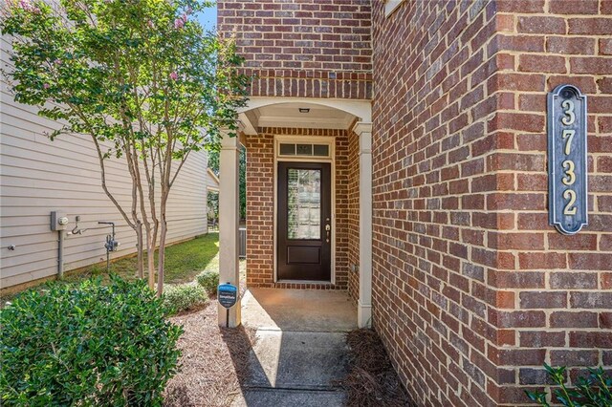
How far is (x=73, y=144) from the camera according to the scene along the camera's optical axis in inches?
225

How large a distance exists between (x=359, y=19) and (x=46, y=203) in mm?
5574

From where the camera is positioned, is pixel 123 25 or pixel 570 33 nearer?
pixel 570 33

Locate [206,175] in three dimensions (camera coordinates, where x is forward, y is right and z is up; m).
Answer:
(14.08, -4.62, 1.31)

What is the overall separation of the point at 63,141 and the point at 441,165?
637cm

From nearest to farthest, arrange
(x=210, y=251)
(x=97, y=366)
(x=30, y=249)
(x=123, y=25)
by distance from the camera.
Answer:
(x=97, y=366)
(x=123, y=25)
(x=30, y=249)
(x=210, y=251)

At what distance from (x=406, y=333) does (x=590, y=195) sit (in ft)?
5.21

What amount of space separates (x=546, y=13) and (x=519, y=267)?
1123mm

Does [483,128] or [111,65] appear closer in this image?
[483,128]

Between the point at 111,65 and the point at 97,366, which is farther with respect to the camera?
the point at 111,65

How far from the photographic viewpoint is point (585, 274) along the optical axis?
1.30 metres

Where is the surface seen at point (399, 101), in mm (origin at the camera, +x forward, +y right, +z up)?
(2619, 803, 877)

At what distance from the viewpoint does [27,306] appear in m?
1.72

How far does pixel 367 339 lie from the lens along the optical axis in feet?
10.5

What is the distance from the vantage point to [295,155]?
5.23 meters

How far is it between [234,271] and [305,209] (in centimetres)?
206

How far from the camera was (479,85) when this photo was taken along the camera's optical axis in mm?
1460

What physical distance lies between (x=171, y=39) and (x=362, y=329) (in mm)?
3477

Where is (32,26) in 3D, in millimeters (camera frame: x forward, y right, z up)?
(2414, -2166, 1407)

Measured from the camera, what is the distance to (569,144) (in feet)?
4.26

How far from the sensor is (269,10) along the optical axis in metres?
3.46

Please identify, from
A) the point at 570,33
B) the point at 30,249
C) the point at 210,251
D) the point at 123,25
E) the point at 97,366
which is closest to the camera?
the point at 570,33

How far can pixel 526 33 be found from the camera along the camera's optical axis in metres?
1.33
